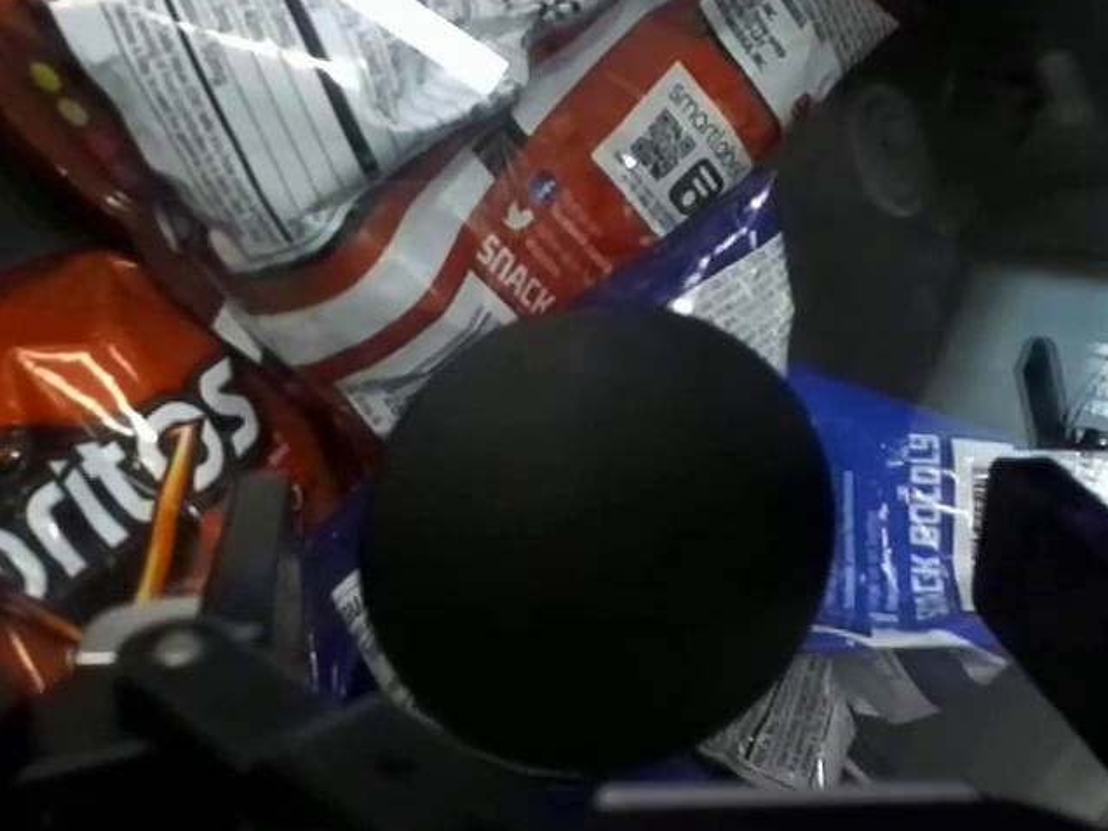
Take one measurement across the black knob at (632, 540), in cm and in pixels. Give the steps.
Physical size: about 5.6 cm
Endpoints: (359, 540), (833, 540)
Size in pixels = 833 - 359 = 474 px
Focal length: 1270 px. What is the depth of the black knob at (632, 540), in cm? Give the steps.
Depth = focal length * physical size / size in pixels = 1270 * 5.6 / 474 = 15.0 cm
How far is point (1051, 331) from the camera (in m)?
0.255
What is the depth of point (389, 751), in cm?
9.1
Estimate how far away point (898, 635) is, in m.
0.232
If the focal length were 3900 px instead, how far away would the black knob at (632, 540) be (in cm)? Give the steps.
Depth = focal length * physical size / size in pixels = 3900 * 5.6 / 474 = 46.1 cm
